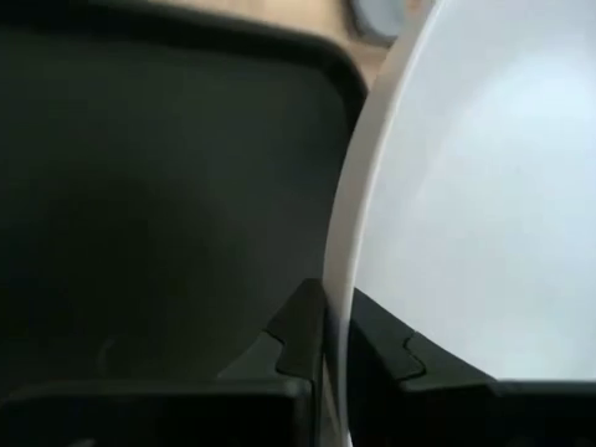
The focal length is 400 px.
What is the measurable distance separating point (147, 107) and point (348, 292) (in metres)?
0.227

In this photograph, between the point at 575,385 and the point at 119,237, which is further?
the point at 119,237

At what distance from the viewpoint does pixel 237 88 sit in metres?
0.320

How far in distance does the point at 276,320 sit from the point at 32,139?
7.96 inches

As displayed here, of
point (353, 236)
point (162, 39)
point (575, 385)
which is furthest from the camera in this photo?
point (162, 39)

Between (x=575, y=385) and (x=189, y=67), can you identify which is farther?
(x=189, y=67)

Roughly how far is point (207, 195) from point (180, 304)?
0.263 feet

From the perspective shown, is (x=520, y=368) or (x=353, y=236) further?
(x=520, y=368)

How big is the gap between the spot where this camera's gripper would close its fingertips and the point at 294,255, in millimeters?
246

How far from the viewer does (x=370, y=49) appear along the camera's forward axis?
0.453 metres

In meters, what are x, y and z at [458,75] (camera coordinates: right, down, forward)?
(0.046, -0.042, 0.115)

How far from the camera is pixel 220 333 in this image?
0.292 meters

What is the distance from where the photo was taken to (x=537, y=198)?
0.145 meters

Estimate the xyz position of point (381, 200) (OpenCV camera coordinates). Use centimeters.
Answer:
(2.3, -0.6, 11.2)

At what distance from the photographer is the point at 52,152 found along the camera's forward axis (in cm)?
21.9

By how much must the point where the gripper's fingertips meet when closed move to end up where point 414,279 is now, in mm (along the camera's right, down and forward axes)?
(28, -3, 16)

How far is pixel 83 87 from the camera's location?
23.2cm

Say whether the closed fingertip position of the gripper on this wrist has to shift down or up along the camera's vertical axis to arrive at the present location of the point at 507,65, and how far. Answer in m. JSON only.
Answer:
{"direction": "up", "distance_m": 0.069}

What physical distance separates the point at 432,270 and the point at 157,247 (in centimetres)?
18.9

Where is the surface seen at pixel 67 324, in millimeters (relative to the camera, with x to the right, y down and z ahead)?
(-128, 56, 219)

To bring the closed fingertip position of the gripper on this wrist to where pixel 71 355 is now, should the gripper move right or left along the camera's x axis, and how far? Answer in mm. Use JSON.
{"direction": "left", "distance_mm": 134}

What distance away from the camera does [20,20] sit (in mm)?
208

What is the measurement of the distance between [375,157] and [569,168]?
108 mm

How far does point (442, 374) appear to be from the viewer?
59 millimetres

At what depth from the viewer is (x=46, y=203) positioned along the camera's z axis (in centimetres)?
21.6

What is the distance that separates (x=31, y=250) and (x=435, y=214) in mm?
203

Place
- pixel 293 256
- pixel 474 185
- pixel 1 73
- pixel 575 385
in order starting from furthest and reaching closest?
1. pixel 293 256
2. pixel 1 73
3. pixel 474 185
4. pixel 575 385
